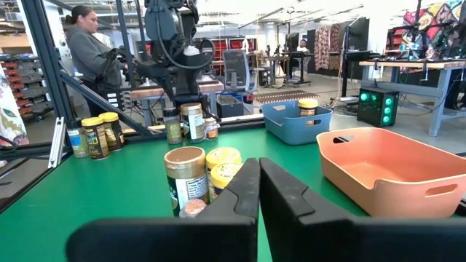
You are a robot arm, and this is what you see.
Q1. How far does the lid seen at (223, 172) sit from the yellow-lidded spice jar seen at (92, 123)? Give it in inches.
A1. 19.9 in

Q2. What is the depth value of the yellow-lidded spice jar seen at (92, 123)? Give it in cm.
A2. 63.7 cm

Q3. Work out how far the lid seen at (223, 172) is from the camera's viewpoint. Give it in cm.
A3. 29.7 cm

